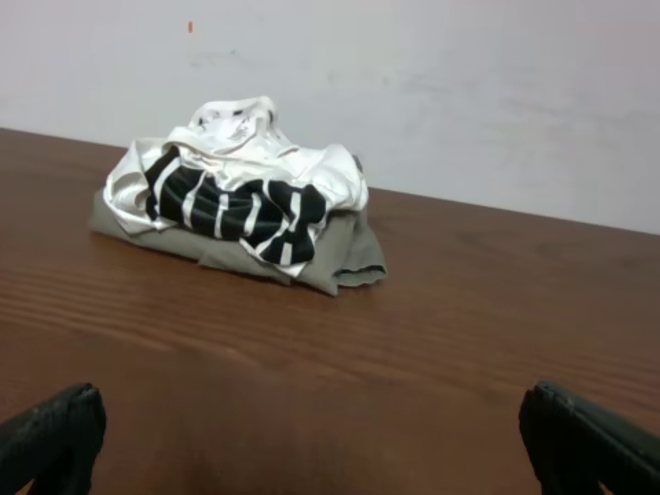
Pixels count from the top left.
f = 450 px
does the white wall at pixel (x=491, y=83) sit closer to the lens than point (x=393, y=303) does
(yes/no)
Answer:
No
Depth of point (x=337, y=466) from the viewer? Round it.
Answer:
26 cm
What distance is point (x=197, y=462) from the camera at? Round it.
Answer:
25 cm
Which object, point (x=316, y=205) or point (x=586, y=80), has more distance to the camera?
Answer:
Point (x=586, y=80)
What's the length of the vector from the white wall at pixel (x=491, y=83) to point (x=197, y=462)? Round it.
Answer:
52 cm
